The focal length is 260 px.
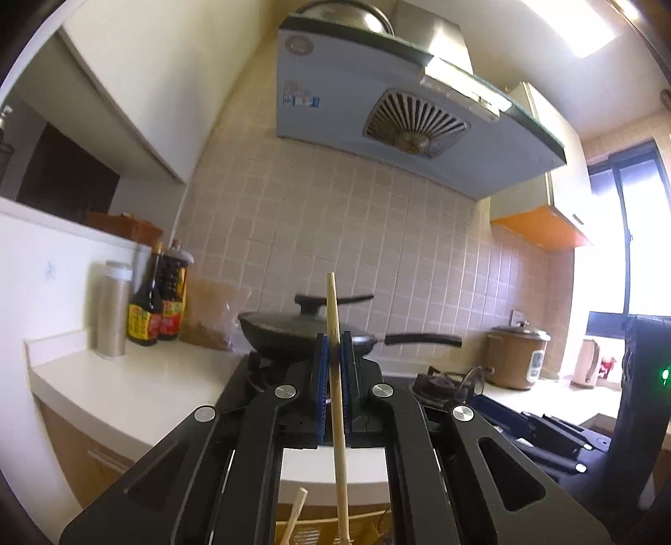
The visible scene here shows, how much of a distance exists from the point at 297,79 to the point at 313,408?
0.732 metres

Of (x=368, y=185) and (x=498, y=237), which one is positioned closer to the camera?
(x=368, y=185)

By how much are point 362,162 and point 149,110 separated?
739mm

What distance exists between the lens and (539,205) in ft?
2.313

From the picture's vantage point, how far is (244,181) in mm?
807

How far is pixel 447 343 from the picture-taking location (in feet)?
1.650

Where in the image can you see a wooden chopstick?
(336, 356)

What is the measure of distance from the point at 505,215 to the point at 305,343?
980 millimetres

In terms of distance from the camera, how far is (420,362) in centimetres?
90.0

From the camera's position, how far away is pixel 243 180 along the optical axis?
806mm

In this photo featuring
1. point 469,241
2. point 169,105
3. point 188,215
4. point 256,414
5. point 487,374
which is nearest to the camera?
point 256,414

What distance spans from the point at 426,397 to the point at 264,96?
1.192m

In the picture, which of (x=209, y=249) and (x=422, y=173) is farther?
(x=422, y=173)

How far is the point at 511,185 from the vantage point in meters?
0.778

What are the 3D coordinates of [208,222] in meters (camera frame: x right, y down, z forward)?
(-0.426, -0.187, 0.779)

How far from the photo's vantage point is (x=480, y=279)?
97.2cm

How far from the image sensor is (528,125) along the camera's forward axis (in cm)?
45.4

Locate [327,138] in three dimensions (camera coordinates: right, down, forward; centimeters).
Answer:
(-2.8, -50.3, 82.8)
